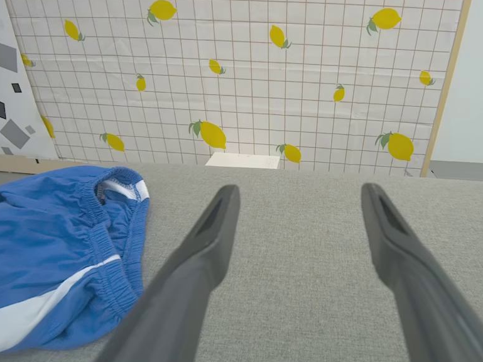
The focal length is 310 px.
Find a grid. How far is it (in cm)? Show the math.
Location: (271, 105)
Opposite edges: (27, 69), (441, 86)
Span in the image = sqrt((441 - 27)^2 + (86 - 69)^2) = 414 px
Real span ≈ 125.3 cm
Depth = focal length * real span / span in the image = 310 * 125.3 / 414 = 93.8 cm
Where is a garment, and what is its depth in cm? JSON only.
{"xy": [19, 278], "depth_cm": 22.2}
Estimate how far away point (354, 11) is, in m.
0.79
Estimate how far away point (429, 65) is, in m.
0.83
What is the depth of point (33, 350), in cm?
21.3
